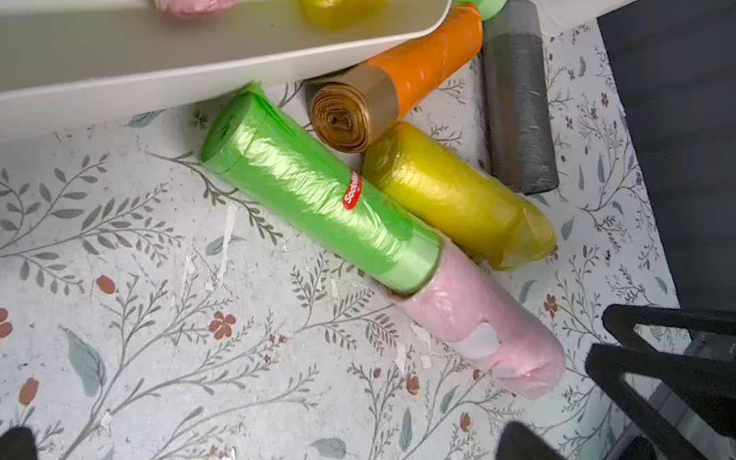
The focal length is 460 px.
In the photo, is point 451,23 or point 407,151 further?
point 451,23

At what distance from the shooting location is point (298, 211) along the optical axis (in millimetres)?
232

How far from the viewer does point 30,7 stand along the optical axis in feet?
0.57

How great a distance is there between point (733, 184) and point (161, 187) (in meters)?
0.62

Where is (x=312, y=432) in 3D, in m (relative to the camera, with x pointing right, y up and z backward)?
(-0.033, -0.104, -0.267)

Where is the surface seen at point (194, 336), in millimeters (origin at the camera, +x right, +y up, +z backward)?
(-87, -49, -222)

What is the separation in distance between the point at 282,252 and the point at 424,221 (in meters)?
0.10

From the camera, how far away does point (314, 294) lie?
0.28 m

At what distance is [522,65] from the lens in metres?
0.40

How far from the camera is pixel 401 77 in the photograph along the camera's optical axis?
10.97 inches

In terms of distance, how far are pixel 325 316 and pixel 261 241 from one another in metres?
0.06

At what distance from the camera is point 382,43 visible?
22.6cm

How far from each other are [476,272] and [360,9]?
164 mm

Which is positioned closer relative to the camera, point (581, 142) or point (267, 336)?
point (267, 336)

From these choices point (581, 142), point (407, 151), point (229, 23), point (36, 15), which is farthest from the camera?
point (581, 142)

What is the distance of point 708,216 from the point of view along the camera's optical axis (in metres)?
0.63

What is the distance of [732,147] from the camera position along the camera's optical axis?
59.5 centimetres

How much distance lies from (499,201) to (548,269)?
0.505ft

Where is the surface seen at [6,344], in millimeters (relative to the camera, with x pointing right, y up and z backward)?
(-145, -44, -164)

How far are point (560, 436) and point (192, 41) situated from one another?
0.40m

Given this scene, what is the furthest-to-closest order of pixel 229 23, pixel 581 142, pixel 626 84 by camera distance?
pixel 626 84, pixel 581 142, pixel 229 23

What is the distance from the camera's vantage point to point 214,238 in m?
0.23

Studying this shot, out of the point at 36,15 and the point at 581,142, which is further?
the point at 581,142
